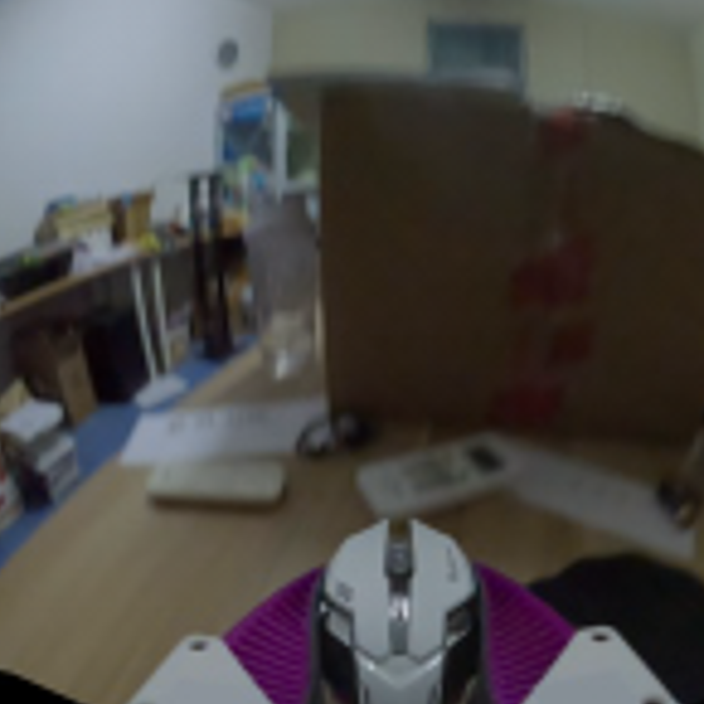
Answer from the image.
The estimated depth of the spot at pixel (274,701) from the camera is eighty millimetres.
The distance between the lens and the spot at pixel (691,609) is one hundred seventy-one millimetres.
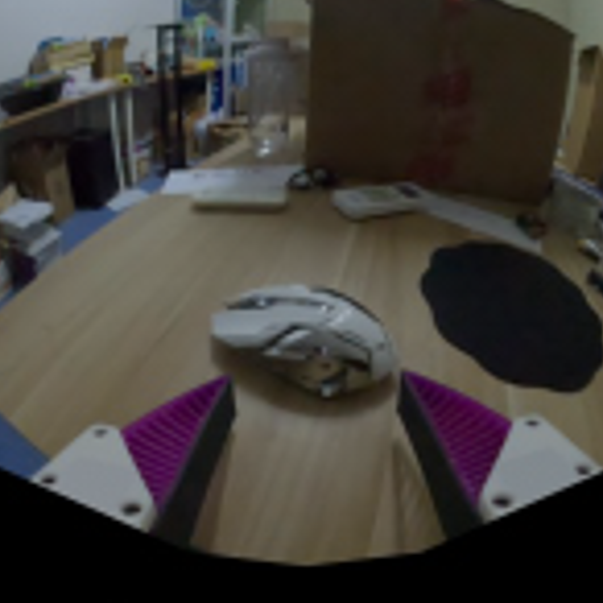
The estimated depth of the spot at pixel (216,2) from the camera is two thousand three hundred twenty-two millimetres.
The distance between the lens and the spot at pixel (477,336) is two hundred sixty-nine millimetres.
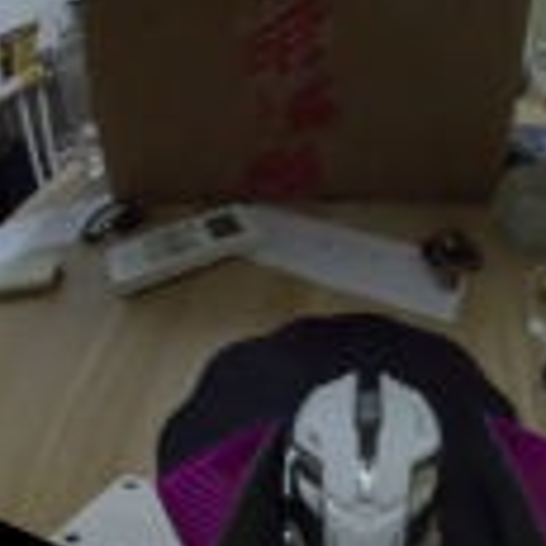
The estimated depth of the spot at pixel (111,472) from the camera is two hundred one millimetres.
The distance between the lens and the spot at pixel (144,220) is four hundred ten millimetres.
